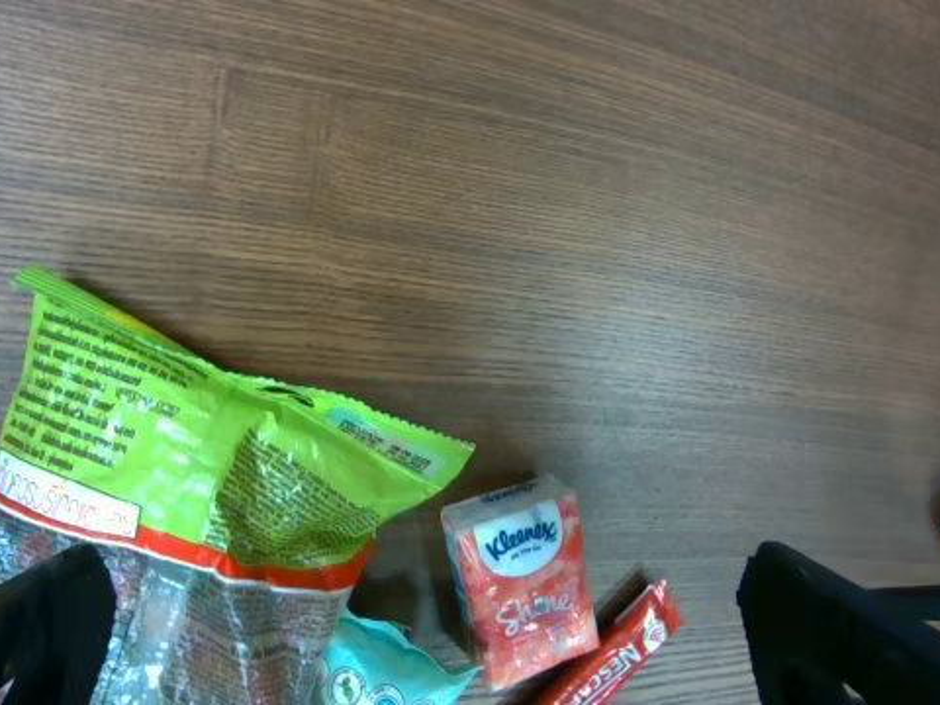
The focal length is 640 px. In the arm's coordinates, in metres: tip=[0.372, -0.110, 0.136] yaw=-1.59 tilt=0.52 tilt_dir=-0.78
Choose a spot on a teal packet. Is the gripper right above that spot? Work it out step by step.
Teal packet: pixel (378, 672)
Where the gripper would land: (297, 431)
Offset right in the image ≈ 0.031 m
Offset up in the image ≈ -0.093 m
Image right, in the arm's axes = (cos(yaw), sin(yaw)) = (cos(-1.59), sin(-1.59)) = (-0.019, -1.000)
Image up, in the arm's axes = (-sin(yaw), cos(yaw)) = (1.000, -0.019)
Move = offset right · image right + offset up · image up = 0.031 · (-0.019, -1.000) + (-0.093) · (1.000, -0.019) = (-0.094, -0.029) m
Goal = tip + move = (0.372, -0.110) + (-0.094, -0.029) = (0.278, -0.139) m
Length of the move = √((-0.094)² + (-0.029)²) = 0.098 m
Lined up (within 0.02 m)? 0.098 ≥ 0.02, so no
